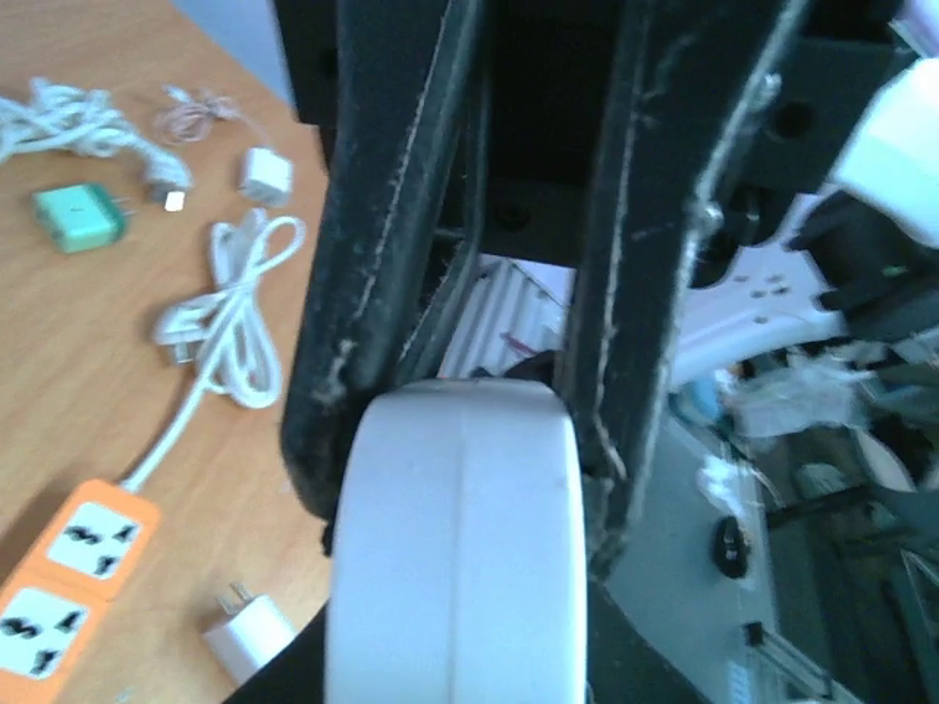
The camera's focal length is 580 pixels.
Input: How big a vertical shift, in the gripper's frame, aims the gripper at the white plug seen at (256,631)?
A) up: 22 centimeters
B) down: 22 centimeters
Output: B
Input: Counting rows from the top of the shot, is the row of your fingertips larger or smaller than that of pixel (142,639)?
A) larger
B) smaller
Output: B
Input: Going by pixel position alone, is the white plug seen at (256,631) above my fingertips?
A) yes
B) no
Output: B
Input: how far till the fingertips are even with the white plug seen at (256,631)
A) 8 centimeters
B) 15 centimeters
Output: B
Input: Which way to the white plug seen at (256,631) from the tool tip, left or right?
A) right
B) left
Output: B
